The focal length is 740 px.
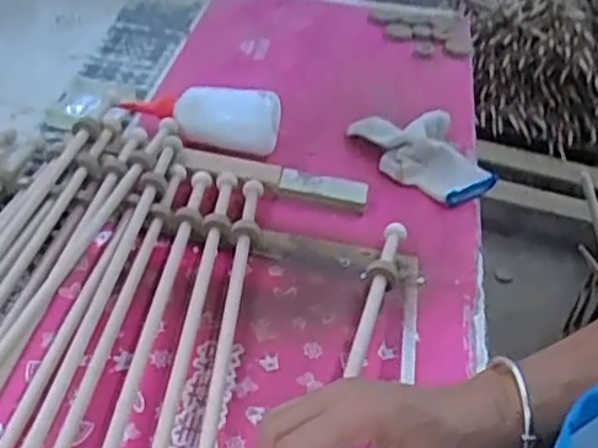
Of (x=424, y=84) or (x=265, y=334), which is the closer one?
(x=265, y=334)

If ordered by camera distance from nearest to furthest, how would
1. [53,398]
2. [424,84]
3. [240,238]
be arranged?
[53,398] < [240,238] < [424,84]

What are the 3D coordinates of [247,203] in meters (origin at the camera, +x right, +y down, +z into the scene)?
(-0.047, -0.019, 0.666)

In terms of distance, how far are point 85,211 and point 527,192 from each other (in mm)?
1329

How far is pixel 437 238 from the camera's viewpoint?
66.1 centimetres

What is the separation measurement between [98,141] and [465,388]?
0.40 meters

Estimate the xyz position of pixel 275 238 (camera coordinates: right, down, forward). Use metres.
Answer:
(-0.020, 0.013, 0.635)

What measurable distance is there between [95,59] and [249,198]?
0.32 metres

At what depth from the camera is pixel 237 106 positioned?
718mm

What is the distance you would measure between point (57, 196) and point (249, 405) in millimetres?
255

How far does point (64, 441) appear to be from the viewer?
464 millimetres

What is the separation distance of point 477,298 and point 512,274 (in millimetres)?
1045

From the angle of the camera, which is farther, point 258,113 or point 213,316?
point 258,113

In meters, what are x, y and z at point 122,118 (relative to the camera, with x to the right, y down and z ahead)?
(-0.175, -0.105, 0.721)

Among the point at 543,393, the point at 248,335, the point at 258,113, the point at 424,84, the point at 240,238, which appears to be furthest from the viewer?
the point at 424,84

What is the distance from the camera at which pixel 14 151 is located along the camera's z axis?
2.250 feet

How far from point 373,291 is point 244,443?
0.16 metres

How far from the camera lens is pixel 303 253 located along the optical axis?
0.63 m

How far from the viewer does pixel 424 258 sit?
642 millimetres

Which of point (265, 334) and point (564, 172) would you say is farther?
point (564, 172)

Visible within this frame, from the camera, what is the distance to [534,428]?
0.42m

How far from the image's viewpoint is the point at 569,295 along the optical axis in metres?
1.48

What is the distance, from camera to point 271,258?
0.62 meters
